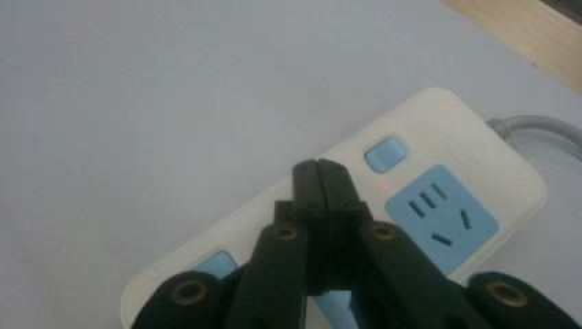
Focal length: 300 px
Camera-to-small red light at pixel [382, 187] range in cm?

The small red light at pixel [382, 187] sits about 12.2 centimeters away.

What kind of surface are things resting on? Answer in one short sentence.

They are on a plain, pale greyish-white surface.

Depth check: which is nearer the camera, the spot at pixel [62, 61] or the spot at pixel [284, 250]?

Closer: the spot at pixel [284, 250]

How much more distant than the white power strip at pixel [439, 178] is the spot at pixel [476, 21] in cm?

10.3 centimeters, approximately.

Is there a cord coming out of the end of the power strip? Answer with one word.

Yes

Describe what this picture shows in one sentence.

A dark gripper is positioned over a white power strip with blue sockets and a blue switch, which has a grey cord and lies on a pale surface.

